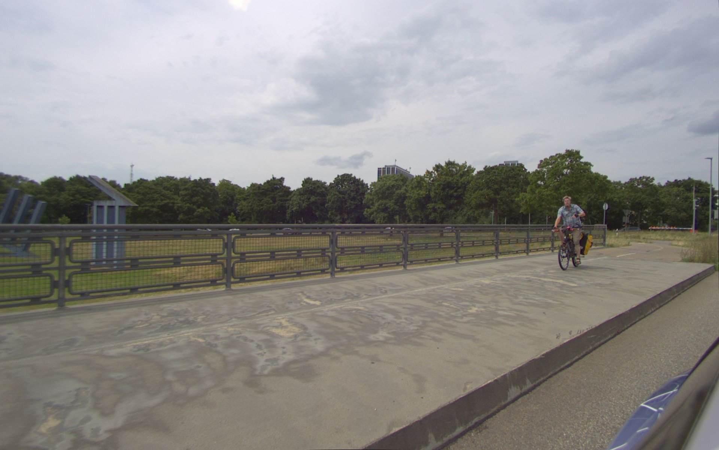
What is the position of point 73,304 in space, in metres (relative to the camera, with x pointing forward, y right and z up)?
(35.21, -26.59, -7.63)

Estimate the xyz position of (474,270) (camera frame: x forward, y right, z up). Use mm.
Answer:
(9000, 2901, -1160)

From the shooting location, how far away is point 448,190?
60.9m

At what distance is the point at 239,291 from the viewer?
36.5 meters

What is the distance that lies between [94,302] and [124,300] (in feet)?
8.50

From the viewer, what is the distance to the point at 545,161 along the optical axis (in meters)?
46.0

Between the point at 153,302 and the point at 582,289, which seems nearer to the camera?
the point at 582,289

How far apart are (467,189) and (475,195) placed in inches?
242

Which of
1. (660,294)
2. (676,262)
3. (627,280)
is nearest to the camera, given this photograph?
(660,294)

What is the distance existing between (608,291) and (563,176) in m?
43.0

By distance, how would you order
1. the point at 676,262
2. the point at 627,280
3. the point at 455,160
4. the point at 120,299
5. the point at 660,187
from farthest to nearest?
1. the point at 660,187
2. the point at 455,160
3. the point at 120,299
4. the point at 676,262
5. the point at 627,280

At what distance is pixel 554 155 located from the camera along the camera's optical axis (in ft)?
154

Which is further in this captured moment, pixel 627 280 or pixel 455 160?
pixel 455 160

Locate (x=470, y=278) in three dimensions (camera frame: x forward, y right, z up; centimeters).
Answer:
(783, 243, -118)

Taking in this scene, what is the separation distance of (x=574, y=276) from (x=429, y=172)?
57.7m

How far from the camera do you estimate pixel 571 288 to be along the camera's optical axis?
704 cm

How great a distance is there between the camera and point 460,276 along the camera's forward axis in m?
8.16

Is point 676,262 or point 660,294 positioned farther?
point 676,262

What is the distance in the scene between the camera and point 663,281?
8093mm

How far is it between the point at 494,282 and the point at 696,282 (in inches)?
227

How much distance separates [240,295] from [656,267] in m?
29.1

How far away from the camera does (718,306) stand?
21.5ft

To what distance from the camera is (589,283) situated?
24.9 ft
